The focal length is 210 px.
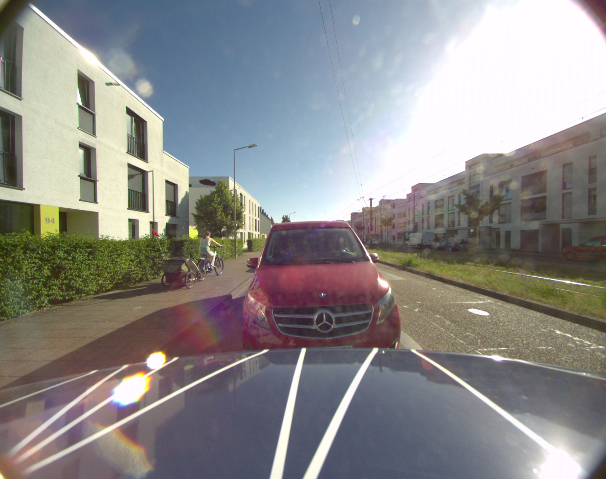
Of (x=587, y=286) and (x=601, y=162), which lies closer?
(x=587, y=286)

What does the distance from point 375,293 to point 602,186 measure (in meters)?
29.4

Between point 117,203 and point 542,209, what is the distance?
119ft

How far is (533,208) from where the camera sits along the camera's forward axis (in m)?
24.4

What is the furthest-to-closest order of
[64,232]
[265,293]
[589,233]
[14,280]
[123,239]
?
1. [589,233]
2. [123,239]
3. [64,232]
4. [14,280]
5. [265,293]

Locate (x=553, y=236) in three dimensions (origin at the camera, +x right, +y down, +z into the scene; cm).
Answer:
(2307, -46, 1970)

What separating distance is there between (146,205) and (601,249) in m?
26.9

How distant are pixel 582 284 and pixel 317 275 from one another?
10.1 meters

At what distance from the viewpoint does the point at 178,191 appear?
602 inches

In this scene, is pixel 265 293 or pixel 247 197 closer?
pixel 265 293

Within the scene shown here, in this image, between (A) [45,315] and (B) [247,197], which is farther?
(B) [247,197]

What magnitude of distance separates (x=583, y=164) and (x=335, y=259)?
29687 mm

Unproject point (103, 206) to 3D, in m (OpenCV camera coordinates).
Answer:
(-8.95, -1.59, 9.50)

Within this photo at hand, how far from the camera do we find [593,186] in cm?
1847

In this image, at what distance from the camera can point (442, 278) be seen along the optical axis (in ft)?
24.0

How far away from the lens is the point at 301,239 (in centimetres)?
363

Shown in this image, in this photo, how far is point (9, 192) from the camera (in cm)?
642

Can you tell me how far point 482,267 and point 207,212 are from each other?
17681mm

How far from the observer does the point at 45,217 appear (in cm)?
734

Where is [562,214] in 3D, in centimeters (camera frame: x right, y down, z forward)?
(2522, -271, 2079)

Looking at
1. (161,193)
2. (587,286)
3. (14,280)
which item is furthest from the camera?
(161,193)

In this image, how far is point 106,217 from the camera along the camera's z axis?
9654mm

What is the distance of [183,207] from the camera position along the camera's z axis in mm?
15826
